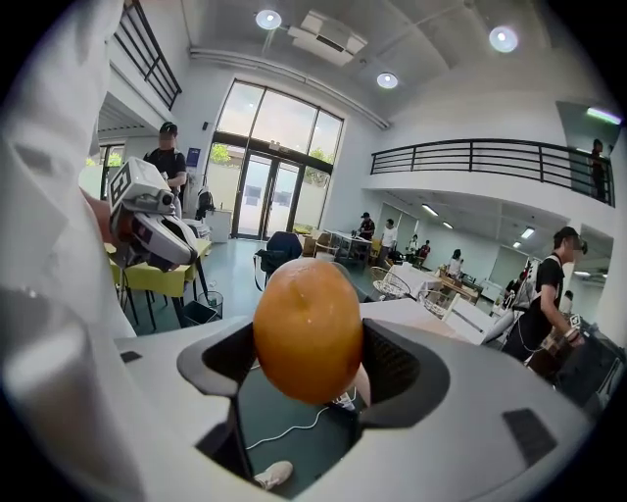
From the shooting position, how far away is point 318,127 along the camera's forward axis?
3755 mm

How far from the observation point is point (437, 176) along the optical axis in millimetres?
2574

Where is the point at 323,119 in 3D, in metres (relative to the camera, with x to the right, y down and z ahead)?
(0.314, -4.021, 3.709)

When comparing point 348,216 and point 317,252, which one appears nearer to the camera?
point 317,252

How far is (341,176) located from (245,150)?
2.871 meters

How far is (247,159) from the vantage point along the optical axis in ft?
10.882

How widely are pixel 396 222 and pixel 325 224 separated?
11.240 feet

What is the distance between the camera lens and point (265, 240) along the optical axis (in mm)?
4235

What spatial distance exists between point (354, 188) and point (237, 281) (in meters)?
4.366

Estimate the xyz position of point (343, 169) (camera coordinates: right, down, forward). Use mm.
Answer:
(933, -2506, 4269)

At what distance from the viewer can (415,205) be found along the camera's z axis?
5.121m

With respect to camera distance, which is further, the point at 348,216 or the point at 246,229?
the point at 348,216

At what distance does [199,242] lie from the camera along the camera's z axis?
104.8 cm

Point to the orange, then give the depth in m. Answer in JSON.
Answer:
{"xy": [309, 328], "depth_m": 0.080}

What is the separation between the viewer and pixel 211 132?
99.88 inches

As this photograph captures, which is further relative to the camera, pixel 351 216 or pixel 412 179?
pixel 351 216

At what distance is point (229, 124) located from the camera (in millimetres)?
2820

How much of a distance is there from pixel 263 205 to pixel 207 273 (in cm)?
250.8
